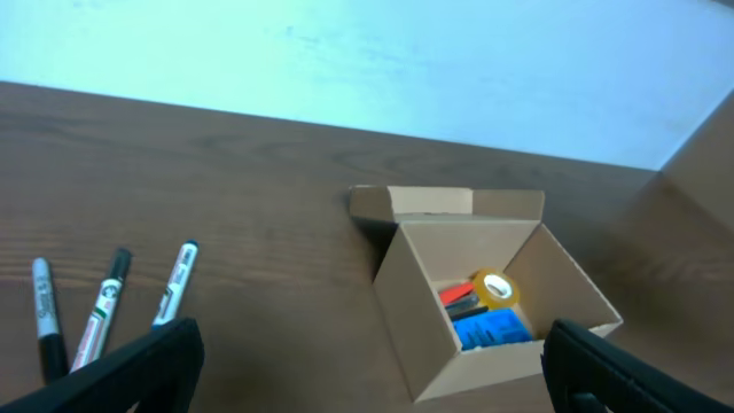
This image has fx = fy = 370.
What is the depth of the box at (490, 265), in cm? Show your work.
True size: about 21.1 cm
Edges: (379, 301), (558, 244)
Apparent size = sqrt((558 - 379)^2 + (301 - 244)^2) = 188 px
Distance = focal length * true size / apparent size = 370 * 21.1 / 188 = 41.5 cm
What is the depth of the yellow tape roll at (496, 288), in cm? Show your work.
True size: about 5.1 cm
Edges: (486, 269), (505, 307)
Apparent size = sqrt((505 - 486)^2 + (307 - 269)^2) = 42 px
Distance = focal length * true size / apparent size = 370 * 5.1 / 42 = 44.9 cm
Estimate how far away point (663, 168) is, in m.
0.964
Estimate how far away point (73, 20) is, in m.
0.496
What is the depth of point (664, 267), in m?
0.628
